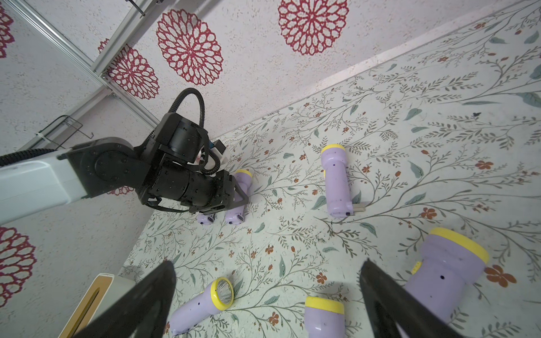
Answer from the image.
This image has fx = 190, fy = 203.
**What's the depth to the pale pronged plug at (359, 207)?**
286 millimeters

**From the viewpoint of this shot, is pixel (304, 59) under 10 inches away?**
no

